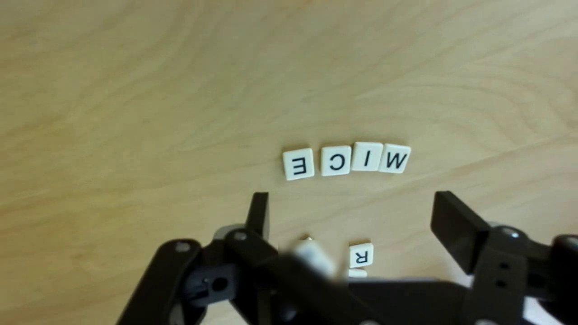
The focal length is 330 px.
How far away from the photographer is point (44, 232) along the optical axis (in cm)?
20.0

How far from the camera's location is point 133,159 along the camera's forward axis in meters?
0.189

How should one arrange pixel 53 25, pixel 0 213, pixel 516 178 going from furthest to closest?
pixel 516 178, pixel 0 213, pixel 53 25

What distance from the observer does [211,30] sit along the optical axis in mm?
165

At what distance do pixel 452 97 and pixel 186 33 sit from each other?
159 mm

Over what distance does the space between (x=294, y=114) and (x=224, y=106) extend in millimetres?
40

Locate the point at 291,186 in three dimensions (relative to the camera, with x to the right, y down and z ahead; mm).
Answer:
(0, 14, 215)

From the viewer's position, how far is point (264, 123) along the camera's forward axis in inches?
7.56

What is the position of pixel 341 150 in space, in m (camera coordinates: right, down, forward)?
(0.031, -0.009, 0.204)

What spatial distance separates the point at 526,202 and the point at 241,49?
0.243 meters

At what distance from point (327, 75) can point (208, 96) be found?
0.066m

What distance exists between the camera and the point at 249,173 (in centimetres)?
20.5

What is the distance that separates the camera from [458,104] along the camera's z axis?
0.685ft

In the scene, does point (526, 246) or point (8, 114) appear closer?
point (526, 246)

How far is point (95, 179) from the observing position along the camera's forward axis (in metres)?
0.190

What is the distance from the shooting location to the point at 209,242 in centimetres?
22.3

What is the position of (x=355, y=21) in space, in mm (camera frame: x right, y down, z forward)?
(34, -76, 175)

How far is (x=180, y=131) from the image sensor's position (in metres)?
0.186

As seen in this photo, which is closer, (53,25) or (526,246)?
(526,246)

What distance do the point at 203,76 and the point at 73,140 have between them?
3.08 inches

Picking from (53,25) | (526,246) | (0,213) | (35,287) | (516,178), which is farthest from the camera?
(516,178)

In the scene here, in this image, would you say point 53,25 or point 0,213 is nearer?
point 53,25

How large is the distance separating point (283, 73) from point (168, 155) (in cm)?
8.1
